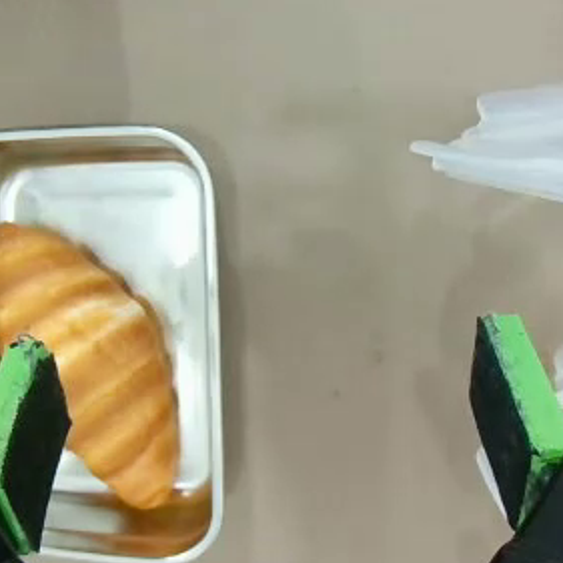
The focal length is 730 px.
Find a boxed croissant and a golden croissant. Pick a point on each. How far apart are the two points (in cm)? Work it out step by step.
Boxed croissant: at (69, 233), depth ≈ 34.1 cm
Golden croissant: at (47, 287), depth ≈ 30.6 cm
Difference in the image plane ≈ 2.2 cm
Depth difference = 34.1 - 30.6 = 3.5 cm
Straight-line distance = √(difference in the image plane² + depth difference²) = √(2.2² + 3.5²) = 4.1 cm
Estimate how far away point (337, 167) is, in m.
0.33
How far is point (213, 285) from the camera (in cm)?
30.4
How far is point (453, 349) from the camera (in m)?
0.33
